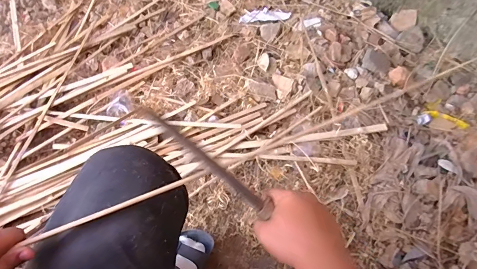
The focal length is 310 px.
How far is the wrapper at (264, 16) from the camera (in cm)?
119.6
